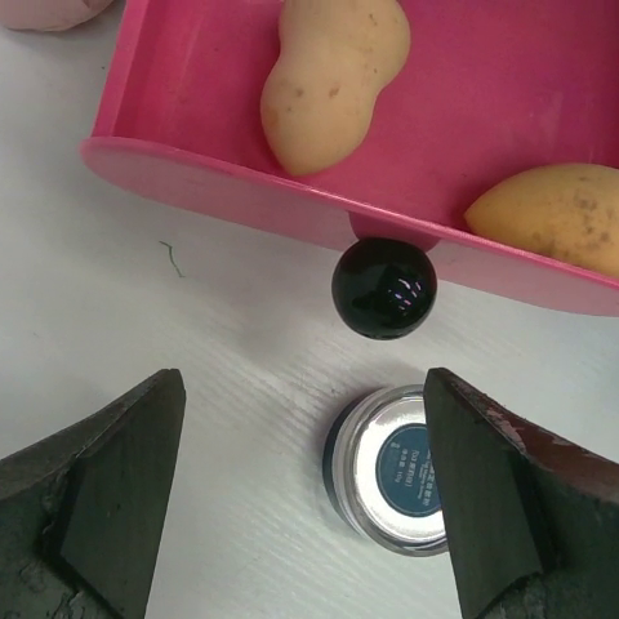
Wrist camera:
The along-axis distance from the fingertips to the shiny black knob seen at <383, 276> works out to 2.5 cm.
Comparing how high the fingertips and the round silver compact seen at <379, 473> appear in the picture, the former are higher.
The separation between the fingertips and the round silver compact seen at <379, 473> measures 7.7 cm.
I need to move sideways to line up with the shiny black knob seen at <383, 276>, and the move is 2.2 cm right.
